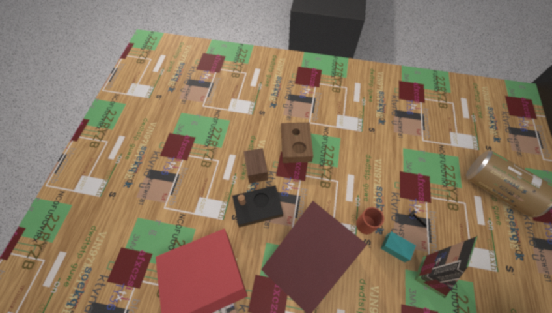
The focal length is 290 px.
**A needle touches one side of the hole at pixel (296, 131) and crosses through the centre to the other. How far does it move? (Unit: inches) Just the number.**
0.6

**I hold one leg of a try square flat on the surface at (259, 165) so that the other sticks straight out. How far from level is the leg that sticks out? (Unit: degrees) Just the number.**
90

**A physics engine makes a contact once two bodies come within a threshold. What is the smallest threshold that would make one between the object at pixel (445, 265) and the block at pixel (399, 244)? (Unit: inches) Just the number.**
0.9

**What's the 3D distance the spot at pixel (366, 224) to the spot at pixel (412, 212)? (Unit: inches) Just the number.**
4.2

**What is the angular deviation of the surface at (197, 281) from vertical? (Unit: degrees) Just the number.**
71

